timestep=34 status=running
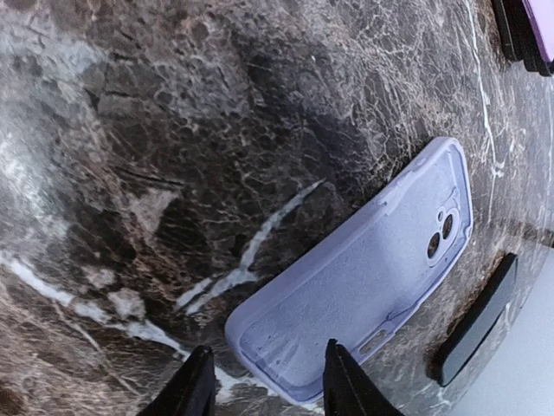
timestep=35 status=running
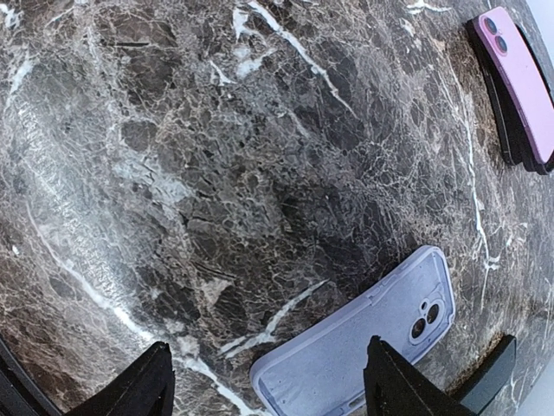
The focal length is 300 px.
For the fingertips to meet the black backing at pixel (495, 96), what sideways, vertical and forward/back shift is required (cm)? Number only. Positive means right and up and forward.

(20.5, 9.2, 16.5)

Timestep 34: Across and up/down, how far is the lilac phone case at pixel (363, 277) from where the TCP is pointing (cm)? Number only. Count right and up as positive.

(4.4, 0.2)

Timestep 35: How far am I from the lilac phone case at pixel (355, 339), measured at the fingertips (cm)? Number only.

9.7

